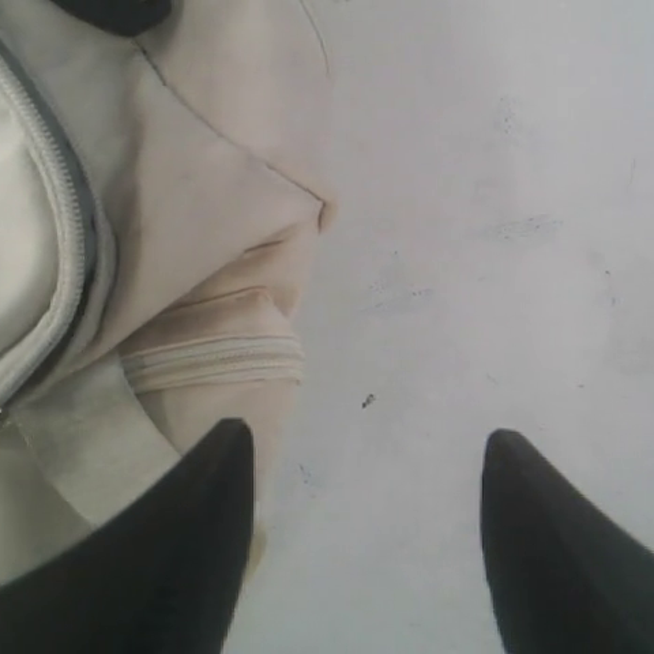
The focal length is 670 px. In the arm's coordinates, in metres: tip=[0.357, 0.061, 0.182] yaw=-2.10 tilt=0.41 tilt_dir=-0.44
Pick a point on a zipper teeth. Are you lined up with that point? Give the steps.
Zipper teeth: at (42, 139)
Going straight down, the gripper lands at: (375, 391)
Offset right in the picture ~ -0.081 m
Offset up in the picture ~ 0.071 m
Picture right, in the arm's axes = (cos(yaw), sin(yaw)) = (cos(-2.10), sin(-2.10)) = (-0.505, -0.863)
Picture up, in the arm's axes = (-sin(yaw), cos(yaw)) = (0.863, -0.505)
Move = offset right * picture right + offset up * picture up = -0.081 * (-0.505, -0.863) + 0.071 * (0.863, -0.505) = (0.102, 0.034) m
Target = tip + move = (0.357, 0.061) + (0.102, 0.034) = (0.459, 0.095) m
Length of the move = sqrt(0.102**2 + 0.034**2) = 0.108 m
Lined up (within 0.02 m)? 0.108 >= 0.02, so no
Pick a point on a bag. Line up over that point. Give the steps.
Bag: at (131, 198)
Going straight down, the gripper lands at: (375, 391)
Offset right in the picture ~ -0.061 m
Offset up in the picture ~ 0.059 m
Picture right, in the arm's axes = (cos(yaw), sin(yaw)) = (cos(-2.10), sin(-2.10)) = (-0.505, -0.863)
Picture up, in the arm's axes = (-sin(yaw), cos(yaw)) = (0.863, -0.505)
Move = offset right * picture right + offset up * picture up = -0.061 * (-0.505, -0.863) + 0.059 * (0.863, -0.505) = (0.082, 0.023) m
Target = tip + move = (0.357, 0.061) + (0.082, 0.023) = (0.439, 0.084) m
Length of the move = sqrt(0.082**2 + 0.023**2) = 0.085 m
Lined up to begin with (within 0.02 m)? 0.085 >= 0.02, so no
